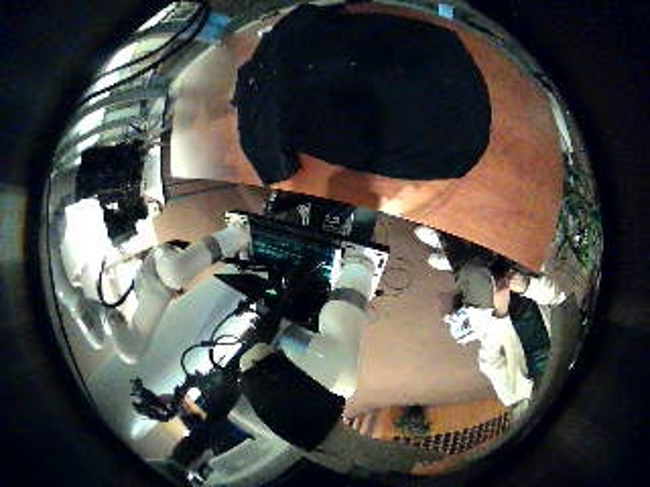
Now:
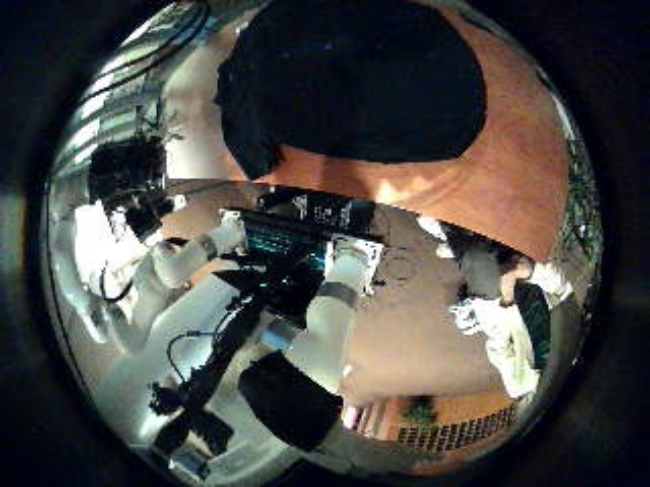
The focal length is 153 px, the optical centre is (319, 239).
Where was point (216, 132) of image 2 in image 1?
[228, 135]
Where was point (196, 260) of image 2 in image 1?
[200, 263]
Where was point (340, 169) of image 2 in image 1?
[356, 180]
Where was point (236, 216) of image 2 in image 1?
[243, 219]
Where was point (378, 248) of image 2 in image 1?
[385, 256]
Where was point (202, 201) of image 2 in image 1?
[200, 204]
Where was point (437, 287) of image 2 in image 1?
[433, 297]
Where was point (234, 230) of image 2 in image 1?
[240, 233]
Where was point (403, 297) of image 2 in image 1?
[399, 306]
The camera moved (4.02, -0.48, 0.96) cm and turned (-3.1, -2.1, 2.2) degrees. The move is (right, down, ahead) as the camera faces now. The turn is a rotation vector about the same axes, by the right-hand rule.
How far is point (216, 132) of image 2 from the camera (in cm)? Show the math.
Same point in image 1: (228, 135)
Lens distortion: too large to triangulate
Estimated depth ~ 34.0 cm
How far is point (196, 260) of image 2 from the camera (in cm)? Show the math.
Same point in image 1: (200, 263)
Lens distortion: too large to triangulate
Estimated depth ~ 38.8 cm
